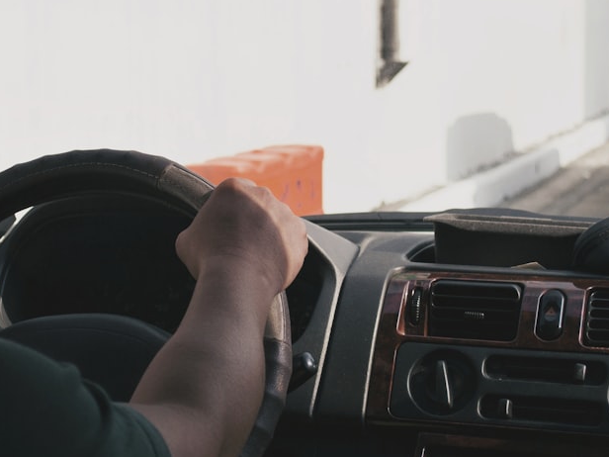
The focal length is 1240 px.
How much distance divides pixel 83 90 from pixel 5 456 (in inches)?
282

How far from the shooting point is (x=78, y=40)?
797 cm

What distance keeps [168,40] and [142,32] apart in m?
0.34

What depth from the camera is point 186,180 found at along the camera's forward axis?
6.58ft

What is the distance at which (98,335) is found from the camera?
1998 millimetres

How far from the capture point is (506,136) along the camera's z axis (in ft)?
48.1

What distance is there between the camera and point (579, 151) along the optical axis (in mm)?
14971

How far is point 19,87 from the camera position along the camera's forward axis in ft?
23.7

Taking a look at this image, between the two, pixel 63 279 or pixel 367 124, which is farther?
pixel 367 124

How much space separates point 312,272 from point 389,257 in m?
0.19

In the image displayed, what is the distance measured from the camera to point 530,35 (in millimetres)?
16353

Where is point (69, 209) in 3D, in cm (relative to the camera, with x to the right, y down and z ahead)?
(-48, -4, 249)

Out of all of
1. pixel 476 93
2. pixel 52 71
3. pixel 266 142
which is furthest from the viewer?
pixel 476 93

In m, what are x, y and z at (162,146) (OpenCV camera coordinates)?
(-1.02, -0.59, 8.89)

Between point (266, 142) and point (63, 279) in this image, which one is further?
point (266, 142)

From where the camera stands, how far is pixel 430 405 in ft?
7.80

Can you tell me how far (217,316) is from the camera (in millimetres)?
1390

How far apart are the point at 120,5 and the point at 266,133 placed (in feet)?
7.31

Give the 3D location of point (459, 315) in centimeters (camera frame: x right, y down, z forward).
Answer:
(30, 17, 245)

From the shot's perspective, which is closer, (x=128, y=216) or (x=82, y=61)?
(x=128, y=216)

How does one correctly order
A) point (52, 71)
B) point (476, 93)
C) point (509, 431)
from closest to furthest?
point (509, 431), point (52, 71), point (476, 93)

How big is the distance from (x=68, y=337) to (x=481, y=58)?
13.1 m

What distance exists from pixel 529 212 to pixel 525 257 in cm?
16
